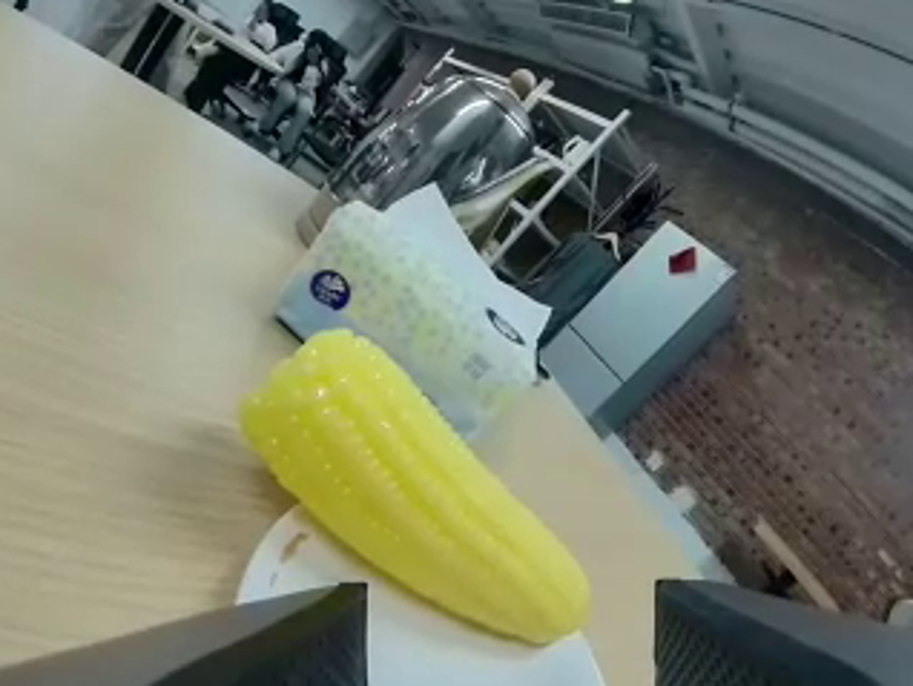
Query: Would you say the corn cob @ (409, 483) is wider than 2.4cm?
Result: Yes.
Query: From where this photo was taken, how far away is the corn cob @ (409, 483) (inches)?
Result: ~5in.
